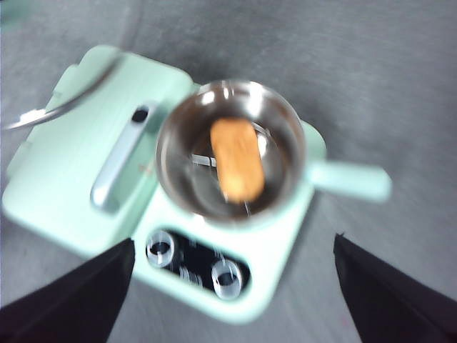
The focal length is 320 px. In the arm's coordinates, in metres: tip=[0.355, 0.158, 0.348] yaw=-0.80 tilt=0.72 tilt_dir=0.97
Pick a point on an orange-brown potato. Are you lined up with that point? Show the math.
Orange-brown potato: pixel (233, 137)
Where the gripper would land if lowered vertically: (273, 271)
Gap right in the picture ≈ -0.031 m
Gap up in the picture ≈ 0.125 m
Picture right, in the arm's axes = (cos(yaw), sin(yaw)) = (cos(-0.80), sin(-0.80)) = (0.697, -0.717)
Picture up, in the arm's axes = (-sin(yaw), cos(yaw)) = (0.717, 0.697)
Move = gap right · picture right + gap up · picture up = -0.031 · (0.697, -0.717) + 0.125 · (0.717, 0.697) = (0.068, 0.109) m
Goal = tip + move = (0.355, 0.158) + (0.068, 0.109) = (0.423, 0.267) m
Distance to move = √(0.068² + 0.109²) = 0.128 m
Lined up (within 0.02 m)? 0.128 ≥ 0.02, so no
